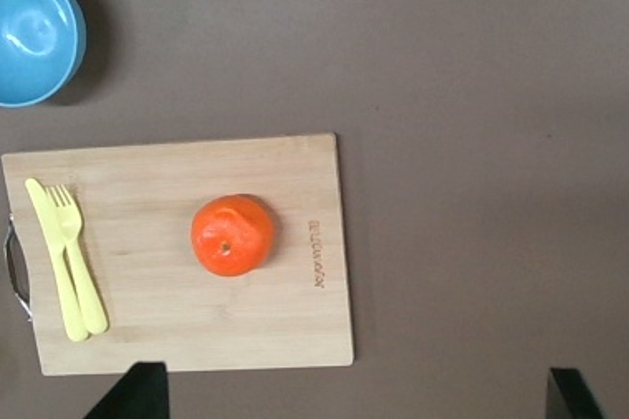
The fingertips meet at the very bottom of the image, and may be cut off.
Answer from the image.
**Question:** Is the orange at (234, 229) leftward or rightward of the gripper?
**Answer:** left

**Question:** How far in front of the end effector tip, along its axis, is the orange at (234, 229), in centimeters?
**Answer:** 40.9

